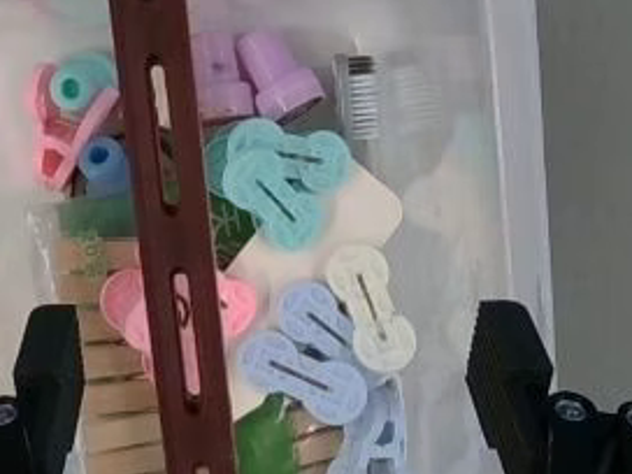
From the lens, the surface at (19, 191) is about 381 mm away.
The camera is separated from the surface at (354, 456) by 385 mm.
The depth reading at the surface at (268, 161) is 357 mm.
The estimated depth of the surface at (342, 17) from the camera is 382 mm.
